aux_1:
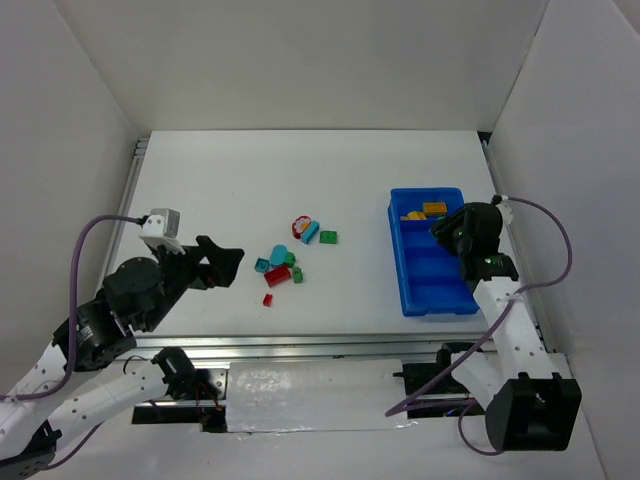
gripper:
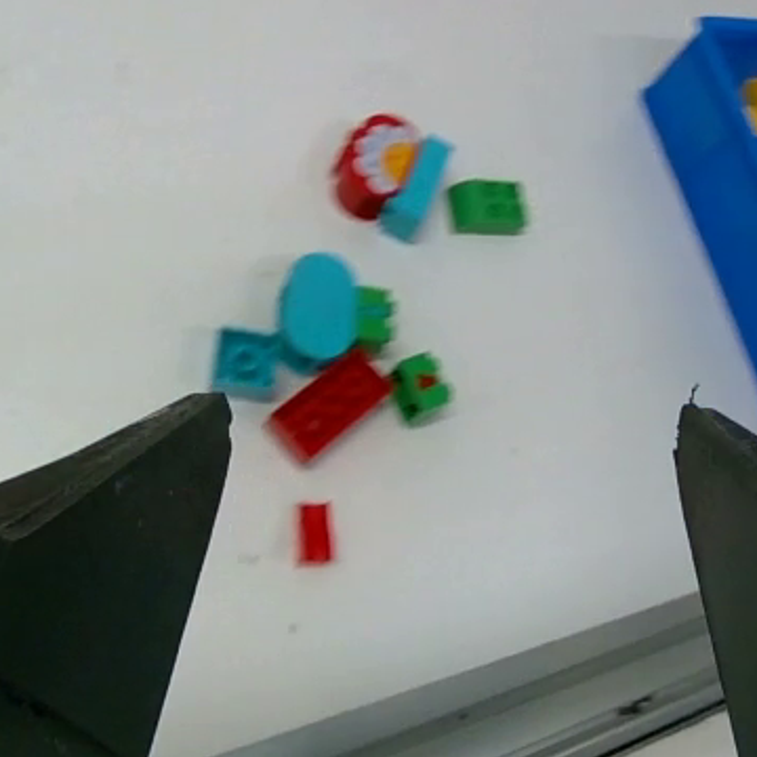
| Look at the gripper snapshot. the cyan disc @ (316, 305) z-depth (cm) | 44 |
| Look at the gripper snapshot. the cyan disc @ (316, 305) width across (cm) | 4 |
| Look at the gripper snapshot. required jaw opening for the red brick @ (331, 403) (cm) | 3 |
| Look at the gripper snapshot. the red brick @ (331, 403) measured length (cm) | 7 |
